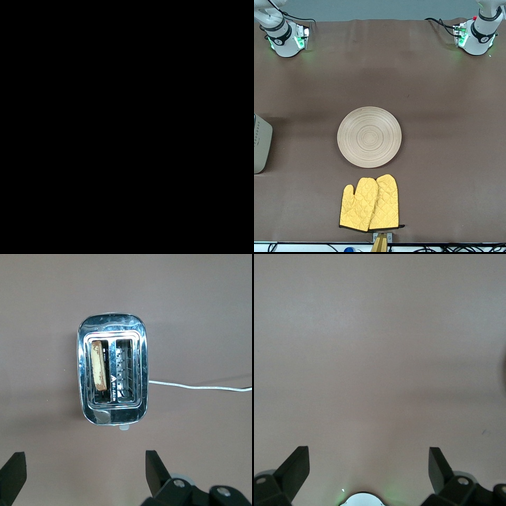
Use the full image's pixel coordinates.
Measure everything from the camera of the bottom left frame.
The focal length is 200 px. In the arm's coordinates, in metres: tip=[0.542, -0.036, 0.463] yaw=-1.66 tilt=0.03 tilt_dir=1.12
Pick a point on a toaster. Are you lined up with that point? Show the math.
Toaster: at (112, 378)
Where the gripper would land: (97, 392)
Offset right in the image ≈ 0.034 m
Offset up in the image ≈ 0.036 m
Image right, in the arm's axes = (cos(yaw), sin(yaw)) = (cos(-1.66), sin(-1.66)) = (-0.089, -0.996)
Image up, in the arm's axes = (-sin(yaw), cos(yaw)) = (0.996, -0.089)
Move = offset right · image right + offset up · image up = 0.034 · (-0.089, -0.996) + 0.036 · (0.996, -0.089) = (0.033, -0.037) m
Target = tip + move = (0.542, -0.036) + (0.033, -0.037) = (0.575, -0.073) m
Distance to move = √(0.033² + (-0.037)²) = 0.050 m
Lined up (within 0.02 m)? 0.050 ≥ 0.02, so no
